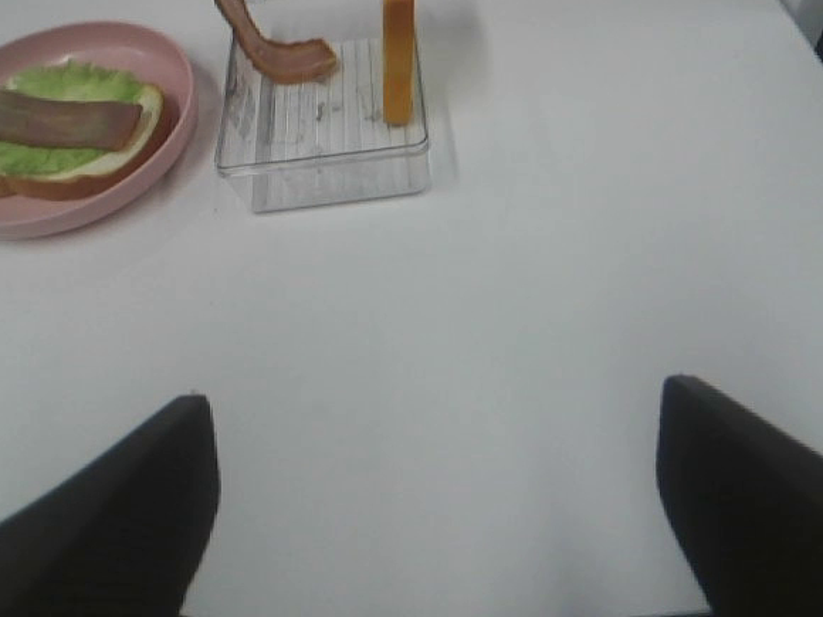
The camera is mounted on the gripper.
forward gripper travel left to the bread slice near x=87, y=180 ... 35.9 cm
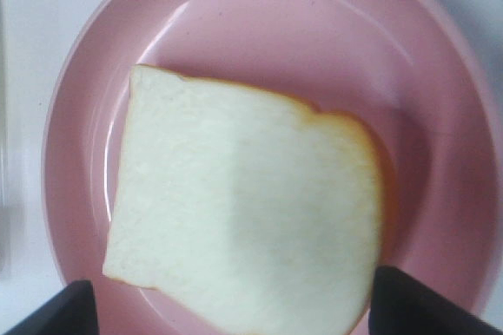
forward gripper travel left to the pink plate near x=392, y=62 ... 6.7 cm
